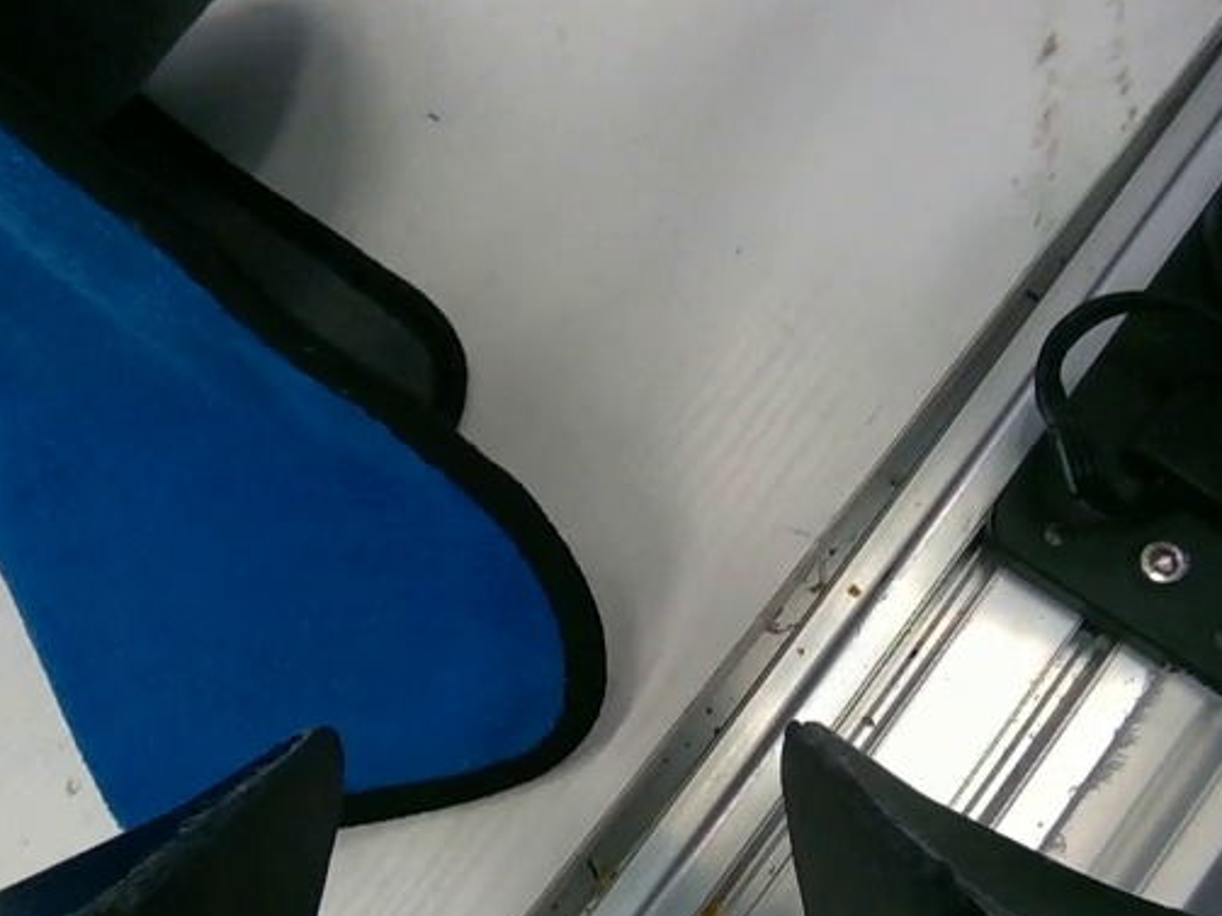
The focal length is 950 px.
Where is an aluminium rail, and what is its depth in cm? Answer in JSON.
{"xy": [965, 681], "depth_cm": 21.2}
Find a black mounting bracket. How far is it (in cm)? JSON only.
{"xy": [1184, 545], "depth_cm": 20.1}
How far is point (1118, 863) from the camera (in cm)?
19.7
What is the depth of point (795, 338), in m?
0.238
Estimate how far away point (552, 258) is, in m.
0.255
